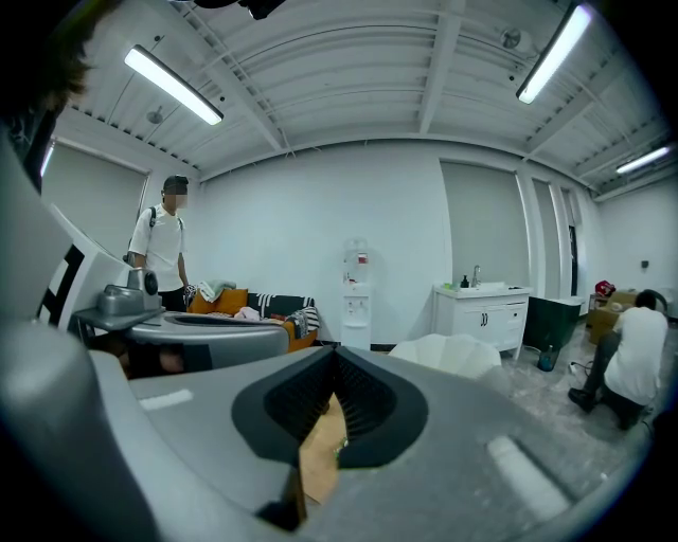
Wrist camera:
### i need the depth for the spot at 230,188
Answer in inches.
The spot at 230,188 is at a depth of 87.1 in.

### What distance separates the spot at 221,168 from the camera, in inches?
The spot at 221,168 sits 84.1 in from the camera.

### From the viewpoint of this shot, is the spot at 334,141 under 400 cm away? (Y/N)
Y

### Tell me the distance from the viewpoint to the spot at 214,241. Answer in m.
In camera coordinates, the spot at 214,241 has a depth of 2.243 m.

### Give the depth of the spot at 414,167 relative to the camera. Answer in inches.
The spot at 414,167 lies at roughly 66.8 in from the camera.

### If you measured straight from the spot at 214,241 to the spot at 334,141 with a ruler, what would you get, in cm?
The real-world distance between the spot at 214,241 and the spot at 334,141 is approximately 236.3 cm.

